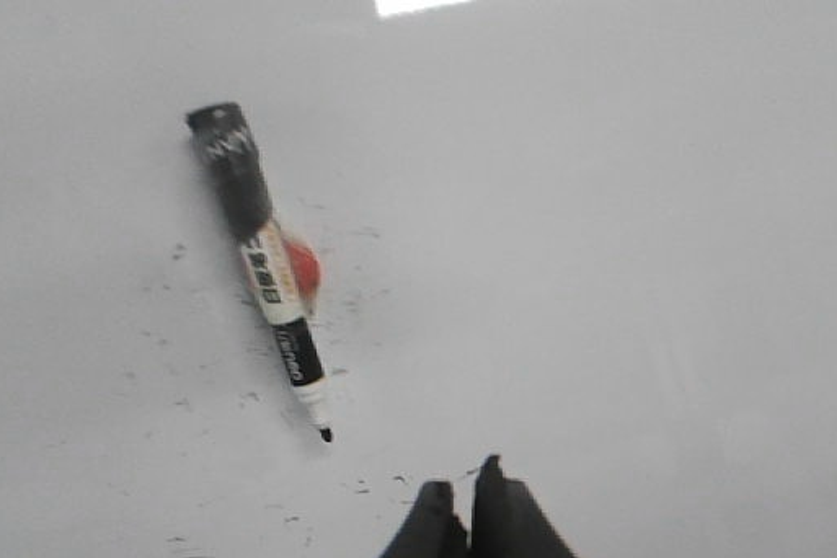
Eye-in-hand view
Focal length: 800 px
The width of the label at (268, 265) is 1.7 cm.
